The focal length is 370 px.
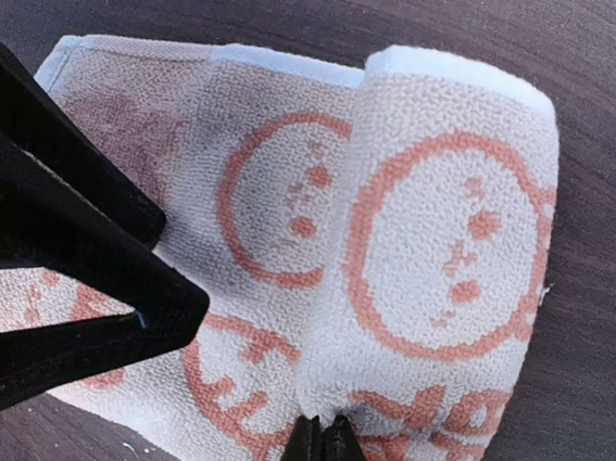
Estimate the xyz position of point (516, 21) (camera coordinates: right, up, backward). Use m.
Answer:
(0.080, 0.081, -0.110)

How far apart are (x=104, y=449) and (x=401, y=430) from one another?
12.0 cm

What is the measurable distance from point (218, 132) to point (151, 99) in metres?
0.030

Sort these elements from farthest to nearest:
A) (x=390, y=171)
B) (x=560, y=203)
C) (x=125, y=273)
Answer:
(x=560, y=203) → (x=390, y=171) → (x=125, y=273)

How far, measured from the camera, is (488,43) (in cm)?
11.1

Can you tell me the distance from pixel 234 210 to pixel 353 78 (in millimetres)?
52

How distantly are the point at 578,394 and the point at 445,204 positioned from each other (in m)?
0.093

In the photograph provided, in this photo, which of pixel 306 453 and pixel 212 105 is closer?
pixel 306 453

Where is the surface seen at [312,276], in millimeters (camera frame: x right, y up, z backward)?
(1, -12, -98)

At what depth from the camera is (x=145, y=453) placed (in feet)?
0.375

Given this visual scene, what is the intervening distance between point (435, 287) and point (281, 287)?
0.135 ft

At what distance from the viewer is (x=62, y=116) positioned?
78 millimetres

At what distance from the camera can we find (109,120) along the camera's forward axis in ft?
0.367

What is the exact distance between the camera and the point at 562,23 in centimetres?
10.7

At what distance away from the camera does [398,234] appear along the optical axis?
0.258ft

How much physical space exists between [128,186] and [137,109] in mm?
33

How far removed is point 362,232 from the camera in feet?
0.273

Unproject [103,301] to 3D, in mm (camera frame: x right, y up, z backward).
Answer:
(-63, -22, -101)

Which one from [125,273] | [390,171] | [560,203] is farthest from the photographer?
[560,203]

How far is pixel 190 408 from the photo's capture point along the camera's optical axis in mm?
94

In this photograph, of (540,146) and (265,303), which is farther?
(265,303)

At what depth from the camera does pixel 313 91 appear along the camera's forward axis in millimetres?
103
